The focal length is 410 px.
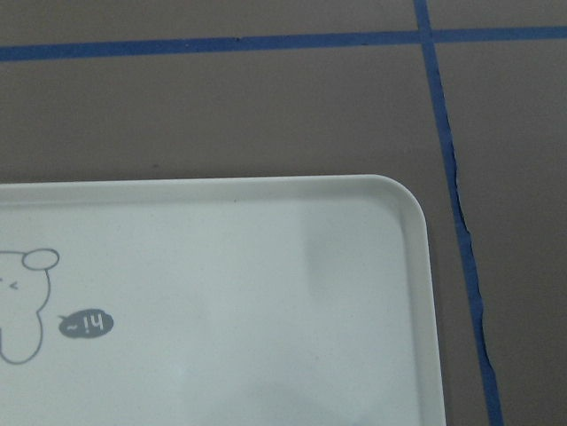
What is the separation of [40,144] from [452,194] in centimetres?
26.4

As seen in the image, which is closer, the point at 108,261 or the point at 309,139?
the point at 108,261

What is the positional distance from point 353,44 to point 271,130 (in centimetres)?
8.6

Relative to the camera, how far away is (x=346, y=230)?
0.265 m

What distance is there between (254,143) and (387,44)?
0.119 m

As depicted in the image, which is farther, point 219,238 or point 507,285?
point 507,285

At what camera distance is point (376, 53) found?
28.6 centimetres

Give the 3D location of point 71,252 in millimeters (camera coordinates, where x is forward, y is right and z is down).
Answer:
(236, -122, 21)

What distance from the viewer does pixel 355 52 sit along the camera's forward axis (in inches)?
11.17

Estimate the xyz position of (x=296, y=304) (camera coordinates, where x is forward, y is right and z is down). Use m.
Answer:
(0.254, 0.008, 0.055)

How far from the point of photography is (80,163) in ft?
0.805

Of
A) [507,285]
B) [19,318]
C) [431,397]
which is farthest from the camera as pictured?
[507,285]

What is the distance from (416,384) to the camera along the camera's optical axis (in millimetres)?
260

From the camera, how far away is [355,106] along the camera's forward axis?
0.914ft

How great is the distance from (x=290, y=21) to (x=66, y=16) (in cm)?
14.2

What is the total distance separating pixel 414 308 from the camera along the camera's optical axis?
26.6cm

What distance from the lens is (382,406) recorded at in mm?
255

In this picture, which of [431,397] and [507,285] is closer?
[431,397]

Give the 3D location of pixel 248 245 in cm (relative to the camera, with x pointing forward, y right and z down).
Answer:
(25.4, -2.2, 1.8)

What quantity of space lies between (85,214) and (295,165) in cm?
13.0

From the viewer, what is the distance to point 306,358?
25.1 centimetres

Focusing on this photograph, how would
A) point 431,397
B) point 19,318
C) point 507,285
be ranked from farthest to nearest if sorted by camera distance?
point 507,285
point 431,397
point 19,318

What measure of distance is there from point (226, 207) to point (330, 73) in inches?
4.56
